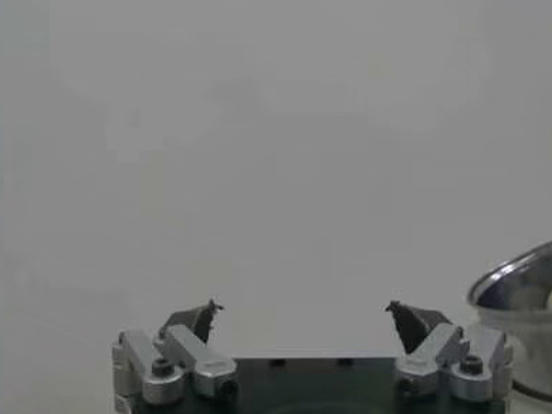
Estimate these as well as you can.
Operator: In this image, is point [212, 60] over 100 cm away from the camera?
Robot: no
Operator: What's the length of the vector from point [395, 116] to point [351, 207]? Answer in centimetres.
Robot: Somewhere around 14 cm.
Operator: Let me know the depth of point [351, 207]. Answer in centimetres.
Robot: I'd say 66 cm.
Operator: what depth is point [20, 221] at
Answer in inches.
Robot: Around 26 in.
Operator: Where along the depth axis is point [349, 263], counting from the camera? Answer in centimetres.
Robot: Estimated at 67 cm.
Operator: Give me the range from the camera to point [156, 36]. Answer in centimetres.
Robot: I'd estimate 64 cm.
